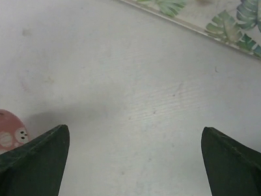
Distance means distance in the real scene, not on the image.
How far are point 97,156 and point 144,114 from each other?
0.306 feet

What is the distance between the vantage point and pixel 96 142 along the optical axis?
0.379m

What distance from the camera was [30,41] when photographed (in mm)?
432

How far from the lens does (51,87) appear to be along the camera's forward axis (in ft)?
1.348

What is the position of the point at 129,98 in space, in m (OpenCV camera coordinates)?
(-0.002, 0.001, 0.371)

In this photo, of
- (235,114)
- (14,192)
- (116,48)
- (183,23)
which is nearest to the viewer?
(14,192)

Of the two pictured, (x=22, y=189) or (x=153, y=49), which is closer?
(x=22, y=189)

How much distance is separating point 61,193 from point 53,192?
289 millimetres

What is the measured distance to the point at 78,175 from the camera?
382mm

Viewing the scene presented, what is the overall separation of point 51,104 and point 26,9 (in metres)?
0.174

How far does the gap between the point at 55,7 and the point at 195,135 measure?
303 millimetres

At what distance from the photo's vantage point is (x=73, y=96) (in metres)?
0.398

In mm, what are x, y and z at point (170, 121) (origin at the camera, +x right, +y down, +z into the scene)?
(55, 32, 350)

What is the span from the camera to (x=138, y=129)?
0.362 metres

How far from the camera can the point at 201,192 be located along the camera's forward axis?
0.328 m

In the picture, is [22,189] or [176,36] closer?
[22,189]

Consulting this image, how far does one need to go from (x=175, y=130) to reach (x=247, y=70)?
12.4 cm

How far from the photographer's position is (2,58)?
445mm

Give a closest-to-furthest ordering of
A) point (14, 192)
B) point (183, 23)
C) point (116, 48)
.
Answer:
point (14, 192), point (183, 23), point (116, 48)

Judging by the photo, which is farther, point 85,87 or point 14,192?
point 85,87

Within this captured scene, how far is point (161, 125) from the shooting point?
353 mm

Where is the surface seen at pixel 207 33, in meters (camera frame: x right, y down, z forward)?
(0.104, -0.087, 0.343)

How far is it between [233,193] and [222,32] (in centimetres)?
28.1
